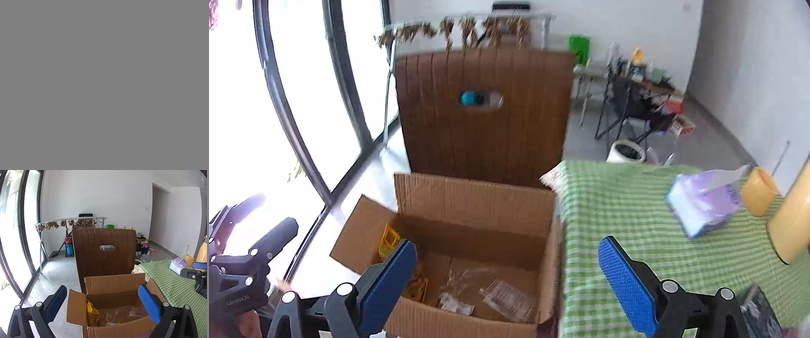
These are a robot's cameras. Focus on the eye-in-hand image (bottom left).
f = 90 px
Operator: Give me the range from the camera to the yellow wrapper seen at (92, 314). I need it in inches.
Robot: It's 11.1 inches away.
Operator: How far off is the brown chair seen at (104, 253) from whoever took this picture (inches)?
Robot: It's 20.7 inches away.
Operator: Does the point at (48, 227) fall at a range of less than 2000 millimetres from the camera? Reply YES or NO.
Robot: YES.
